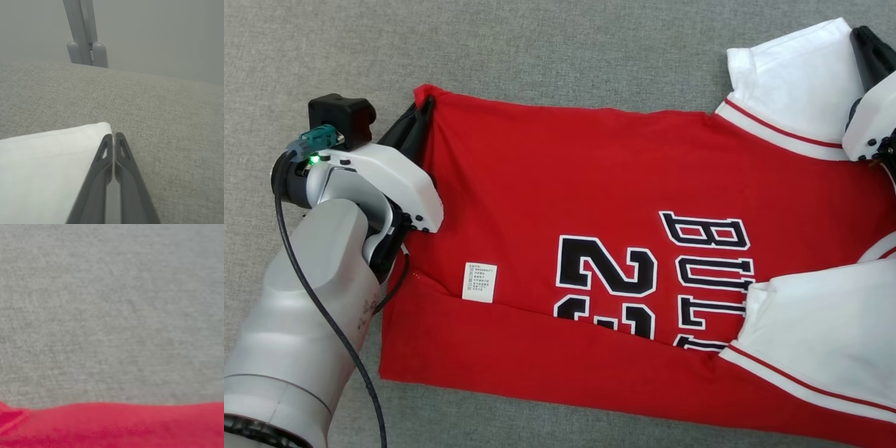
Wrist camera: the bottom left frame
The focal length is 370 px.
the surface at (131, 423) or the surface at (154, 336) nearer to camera surface at (131, 423)
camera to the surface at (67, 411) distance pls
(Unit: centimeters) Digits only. 10.4
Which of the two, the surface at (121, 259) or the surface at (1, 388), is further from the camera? surface at (121, 259)
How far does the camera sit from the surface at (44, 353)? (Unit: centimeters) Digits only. 12.2
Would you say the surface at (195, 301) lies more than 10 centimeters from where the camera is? yep
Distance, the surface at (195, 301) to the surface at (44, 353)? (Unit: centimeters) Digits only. 7.4
